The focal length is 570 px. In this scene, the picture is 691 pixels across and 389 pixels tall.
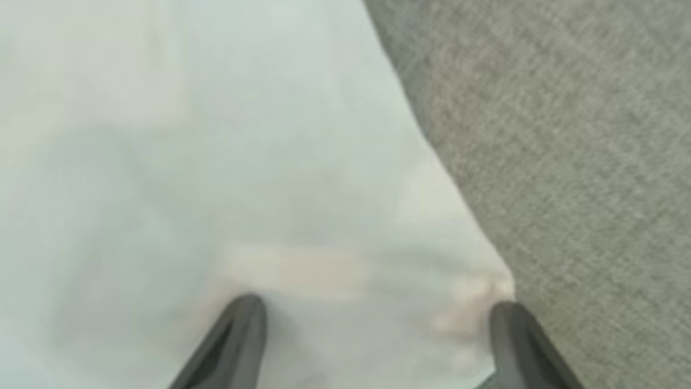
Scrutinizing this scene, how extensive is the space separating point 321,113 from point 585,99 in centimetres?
3.9

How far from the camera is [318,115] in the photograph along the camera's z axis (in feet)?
0.284

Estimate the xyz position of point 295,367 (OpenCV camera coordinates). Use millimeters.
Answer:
(-9, 31, 99)

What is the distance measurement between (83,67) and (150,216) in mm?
24

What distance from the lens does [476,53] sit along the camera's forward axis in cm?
8.4

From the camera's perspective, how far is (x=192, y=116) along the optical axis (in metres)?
0.087

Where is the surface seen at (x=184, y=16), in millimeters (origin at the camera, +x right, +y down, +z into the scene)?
(-23, -25, 83)

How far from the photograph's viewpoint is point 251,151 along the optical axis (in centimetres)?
8.8

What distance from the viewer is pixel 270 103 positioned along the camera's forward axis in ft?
0.283

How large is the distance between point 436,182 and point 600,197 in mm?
26

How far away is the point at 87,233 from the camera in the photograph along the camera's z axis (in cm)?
9.3

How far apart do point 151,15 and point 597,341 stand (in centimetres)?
8.8

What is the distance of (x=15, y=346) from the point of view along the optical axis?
100 millimetres

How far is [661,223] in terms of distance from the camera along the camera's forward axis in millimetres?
90

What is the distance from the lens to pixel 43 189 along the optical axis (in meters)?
0.090

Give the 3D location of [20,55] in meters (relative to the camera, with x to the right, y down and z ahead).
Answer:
(-0.047, -0.020, 0.085)
